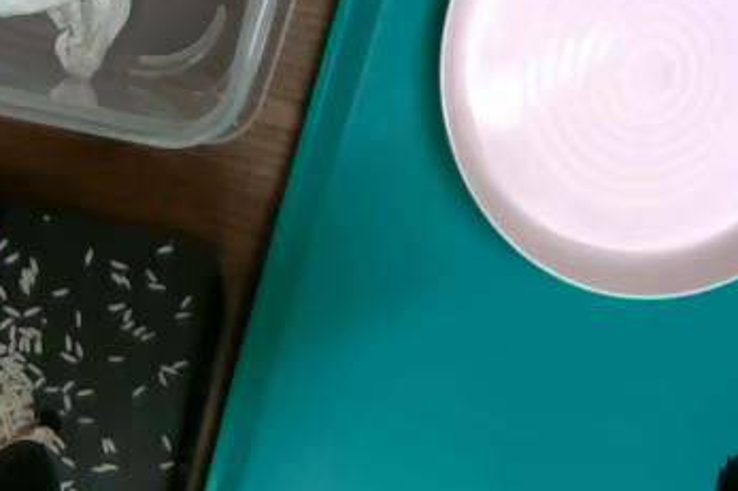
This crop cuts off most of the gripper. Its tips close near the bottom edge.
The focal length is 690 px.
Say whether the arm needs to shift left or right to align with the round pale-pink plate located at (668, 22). Measured against the claw, the round pale-pink plate located at (668, 22) lies right.
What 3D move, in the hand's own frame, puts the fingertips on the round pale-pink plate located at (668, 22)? Measured from the fingertips in the gripper's own frame, the round pale-pink plate located at (668, 22) lies 116 mm right, 26 mm up and 225 mm forward.
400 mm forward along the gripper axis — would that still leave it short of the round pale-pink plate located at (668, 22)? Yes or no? No.
